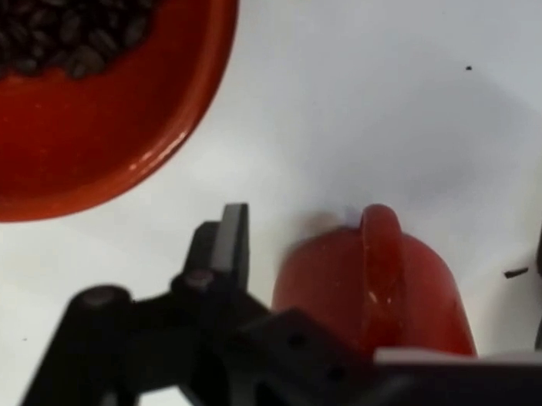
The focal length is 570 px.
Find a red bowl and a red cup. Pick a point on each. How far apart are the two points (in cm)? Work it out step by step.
Red bowl: pixel (14, 149), depth ≈ 18.5 cm
Red cup: pixel (364, 276), depth ≈ 19.1 cm
Offset in the image plane ≈ 12.3 cm
Depth offset = 19.1 - 18.5 = 0.6 cm
Total distance = sqrt(offset in the image plane^2 + depth offset^2) = sqrt(12.3^2 + 0.6^2) = 12.3 cm
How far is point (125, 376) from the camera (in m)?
0.094
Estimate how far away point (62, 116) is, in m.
0.190
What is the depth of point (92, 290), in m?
0.107
